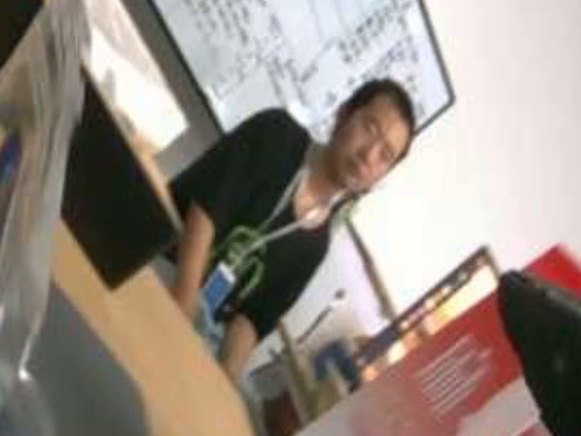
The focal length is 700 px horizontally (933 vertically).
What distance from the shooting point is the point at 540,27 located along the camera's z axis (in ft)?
9.96

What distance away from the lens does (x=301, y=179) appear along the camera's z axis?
2106 mm

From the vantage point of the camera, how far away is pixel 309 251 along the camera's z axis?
217.5cm

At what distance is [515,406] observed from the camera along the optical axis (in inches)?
14.48

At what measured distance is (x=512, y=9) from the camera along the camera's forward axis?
297.5 cm

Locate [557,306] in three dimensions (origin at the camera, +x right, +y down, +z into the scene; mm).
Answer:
(39, 10, 114)

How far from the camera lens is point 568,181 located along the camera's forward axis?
10.871ft

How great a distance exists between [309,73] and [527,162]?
3.342ft

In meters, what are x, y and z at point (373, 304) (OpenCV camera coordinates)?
(0.343, 0.290, 3.211)

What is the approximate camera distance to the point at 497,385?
417 millimetres

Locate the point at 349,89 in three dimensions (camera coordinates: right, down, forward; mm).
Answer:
(215, -381, 2936)

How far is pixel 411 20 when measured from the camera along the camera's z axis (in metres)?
2.90

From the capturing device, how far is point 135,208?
58.5cm

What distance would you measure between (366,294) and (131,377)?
2682mm

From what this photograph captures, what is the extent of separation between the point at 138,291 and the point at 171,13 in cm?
197.3
